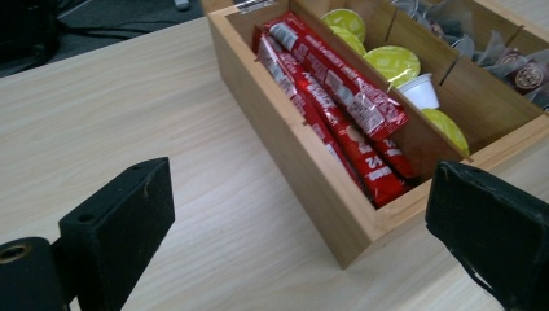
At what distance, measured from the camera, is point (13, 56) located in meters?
1.312

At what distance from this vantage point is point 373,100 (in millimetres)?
174

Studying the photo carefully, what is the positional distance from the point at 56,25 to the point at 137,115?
1.564 m

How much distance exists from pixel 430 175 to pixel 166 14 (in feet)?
5.346

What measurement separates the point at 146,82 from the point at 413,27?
10.65 inches

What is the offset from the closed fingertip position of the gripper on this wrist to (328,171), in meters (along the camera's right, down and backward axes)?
(0.021, 0.002, -0.047)

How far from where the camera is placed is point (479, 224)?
72 millimetres

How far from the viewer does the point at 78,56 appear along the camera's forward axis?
1.108ft

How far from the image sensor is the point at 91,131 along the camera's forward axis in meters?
0.275

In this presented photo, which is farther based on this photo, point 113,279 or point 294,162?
point 294,162

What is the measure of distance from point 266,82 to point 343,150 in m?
0.073

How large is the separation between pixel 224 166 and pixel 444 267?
0.187 metres

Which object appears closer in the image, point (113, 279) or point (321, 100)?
point (113, 279)

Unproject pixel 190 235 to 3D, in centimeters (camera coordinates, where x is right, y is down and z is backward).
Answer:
(-6.5, 6.2, -21.8)

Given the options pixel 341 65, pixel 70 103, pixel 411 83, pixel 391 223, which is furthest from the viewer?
pixel 70 103

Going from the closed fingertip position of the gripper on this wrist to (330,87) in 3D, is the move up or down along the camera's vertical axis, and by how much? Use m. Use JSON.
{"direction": "up", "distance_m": 0.056}

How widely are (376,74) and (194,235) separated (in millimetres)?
182

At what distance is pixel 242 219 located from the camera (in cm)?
22.4

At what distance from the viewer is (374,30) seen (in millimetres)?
274

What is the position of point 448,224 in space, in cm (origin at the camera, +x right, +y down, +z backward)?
(5.2, 2.1, -8.3)

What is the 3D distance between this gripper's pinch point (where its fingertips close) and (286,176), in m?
0.120

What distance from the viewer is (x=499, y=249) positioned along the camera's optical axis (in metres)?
0.067

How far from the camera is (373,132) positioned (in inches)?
6.69

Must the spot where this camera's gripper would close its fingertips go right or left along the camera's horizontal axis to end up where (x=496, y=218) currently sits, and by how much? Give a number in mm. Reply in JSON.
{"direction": "right", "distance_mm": 44}

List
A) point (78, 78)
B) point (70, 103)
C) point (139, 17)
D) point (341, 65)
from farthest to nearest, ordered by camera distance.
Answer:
point (139, 17)
point (78, 78)
point (70, 103)
point (341, 65)

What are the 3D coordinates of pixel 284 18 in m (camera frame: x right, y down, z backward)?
(0.008, -0.121, -0.248)

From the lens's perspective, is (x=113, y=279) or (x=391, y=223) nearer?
(x=113, y=279)
